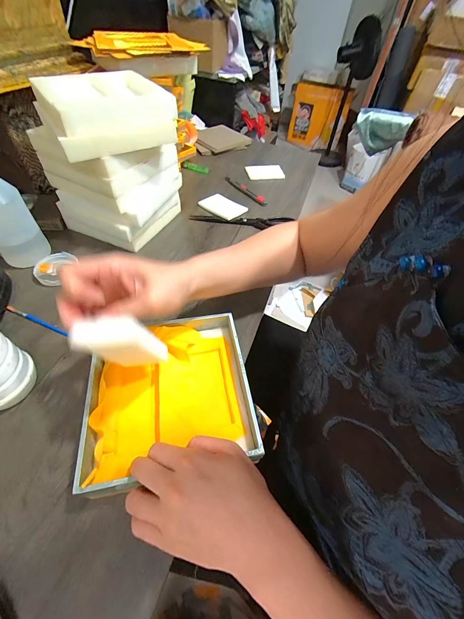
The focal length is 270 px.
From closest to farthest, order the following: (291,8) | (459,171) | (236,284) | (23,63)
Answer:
(459,171) → (236,284) → (23,63) → (291,8)

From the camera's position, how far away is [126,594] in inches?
9.53

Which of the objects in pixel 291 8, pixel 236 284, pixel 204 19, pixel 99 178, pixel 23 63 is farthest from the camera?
pixel 291 8

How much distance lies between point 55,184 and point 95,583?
1.884ft

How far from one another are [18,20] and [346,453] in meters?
0.825

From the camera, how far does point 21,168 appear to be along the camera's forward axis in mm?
577

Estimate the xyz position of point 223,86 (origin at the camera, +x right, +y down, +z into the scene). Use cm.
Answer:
(-3.9, -105.9, 127.0)

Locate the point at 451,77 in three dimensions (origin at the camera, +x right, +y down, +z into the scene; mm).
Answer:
(1536, -1622, 1871)

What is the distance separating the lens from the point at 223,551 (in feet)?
0.663

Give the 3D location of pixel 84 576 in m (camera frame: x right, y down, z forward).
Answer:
(-0.137, 0.248, 0.249)

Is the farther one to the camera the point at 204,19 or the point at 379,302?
the point at 204,19

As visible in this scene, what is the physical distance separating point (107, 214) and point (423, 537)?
0.558 m

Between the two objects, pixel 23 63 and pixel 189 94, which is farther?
pixel 189 94

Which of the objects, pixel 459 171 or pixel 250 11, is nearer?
pixel 459 171

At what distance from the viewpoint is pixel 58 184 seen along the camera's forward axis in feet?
1.605

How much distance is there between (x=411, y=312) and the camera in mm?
186

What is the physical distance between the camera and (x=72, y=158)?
0.381 m

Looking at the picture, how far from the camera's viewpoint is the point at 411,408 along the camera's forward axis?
7.03 inches

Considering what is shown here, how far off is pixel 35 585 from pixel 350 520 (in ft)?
0.939

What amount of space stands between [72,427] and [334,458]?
0.982 ft

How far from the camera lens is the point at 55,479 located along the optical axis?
0.968 ft

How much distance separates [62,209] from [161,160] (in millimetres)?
227

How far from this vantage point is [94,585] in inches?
9.67
